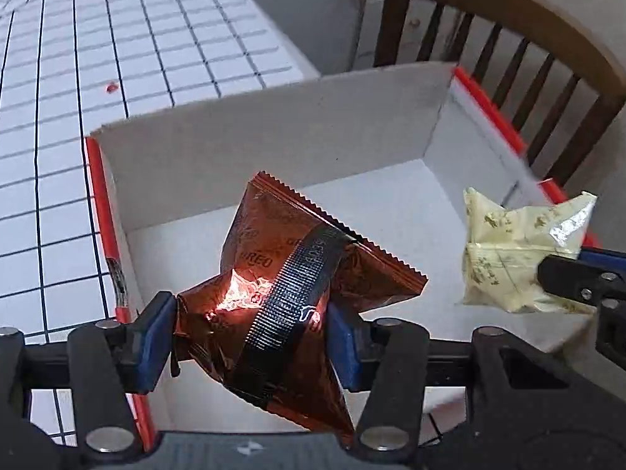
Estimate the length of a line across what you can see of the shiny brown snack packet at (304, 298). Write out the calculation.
True span ≈ 6.4 cm
Opposite edges: (243, 399), (348, 229)
Span in pixels = √((348 − 243)² + (399 − 229)²) = 200 px
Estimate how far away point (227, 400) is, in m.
0.278
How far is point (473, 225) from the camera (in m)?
0.223
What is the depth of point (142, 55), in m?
0.506
